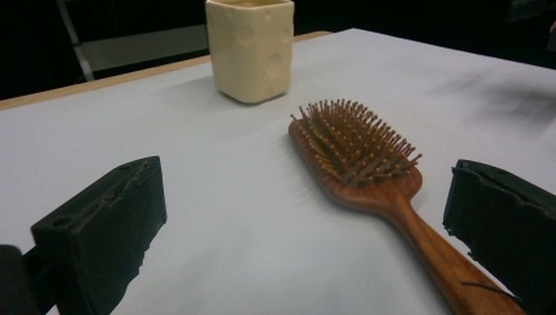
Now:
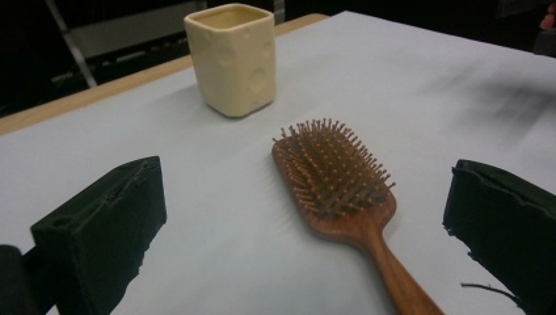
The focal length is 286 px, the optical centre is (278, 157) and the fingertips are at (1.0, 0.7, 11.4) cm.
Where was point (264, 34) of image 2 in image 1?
[283, 20]
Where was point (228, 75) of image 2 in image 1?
[246, 56]
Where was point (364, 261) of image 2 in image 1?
[392, 230]
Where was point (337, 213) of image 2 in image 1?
[362, 180]
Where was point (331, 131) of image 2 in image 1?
[351, 107]
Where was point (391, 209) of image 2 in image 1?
[418, 181]
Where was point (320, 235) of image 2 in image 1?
[343, 204]
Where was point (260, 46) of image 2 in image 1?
[279, 31]
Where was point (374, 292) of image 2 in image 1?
[405, 260]
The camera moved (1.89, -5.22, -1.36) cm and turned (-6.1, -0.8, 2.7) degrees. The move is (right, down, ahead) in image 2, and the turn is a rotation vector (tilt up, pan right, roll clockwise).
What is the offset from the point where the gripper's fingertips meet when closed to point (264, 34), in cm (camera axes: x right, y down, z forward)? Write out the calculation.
In image 1: (283, 20)
Lens distortion: small
Corrected for the turn = (283, 20) rotated by (6.1, 0.8, -2.7) degrees = (280, -20)
Parallax in y = -20 - 34 = -54 px
Pixels from centre = -20 - 157 = -177 px
Depth = (focal length × move down - pixels from centre × move ahead) / parallax = (286 × (-5.22) - (-177) × (-1.36)) / (-54) = (-1492.92 - 240.72) / (-54) = -1733.64 / (-54) = 32.1 cm
Right of the camera = (x - centre x) × depth / focal length = (264 - 278) × 32.1 / 286 = -1.6 cm
Down from the camera = (y - centre y) × depth / focal length = (34 - 157) × 32.1 / 286 = -13.8 cm
Offset = (right, down, depth) - fingertips = (-1.6, -13.8, 32.1) - (1.0, 0.7, 11.4) = (-2.6, -14.5, 20.7) cm
Between the fingers? no
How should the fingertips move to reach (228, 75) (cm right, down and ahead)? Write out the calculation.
In image 1: (246, 56)
Lens distortion: small
Corrected for the turn = (246, 56) rotated by (6.1, 0.8, -2.7) degrees = (243, 22)
Parallax in y = 22 - 75 = -53 px
Pixels from centre = 22 - 157 = -135 px
Depth = (focal length × move down - pixels from centre × move ahead) / parallax = (286 × (-5.22) - (-135) × (-1.36)) / (-53) = (-1492.92 - 183.6) / (-53) = -1676.52 / (-53) = 31.6 cm
Right of the camera = (x - centre x) × depth / focal length = (228 - 278) × 31.6 / 286 = -5.5 cm
Down from the camera = (y - centre y) × depth / focal length = (75 - 157) × 31.6 / 286 = -9.1 cm
Offset = (right, down, depth) - fingertips = (-5.5, -9.1, 31.6) - (1.0, 0.7, 11.4) = (-6.5, -9.8, 20.2) cm
Between the fingers? no
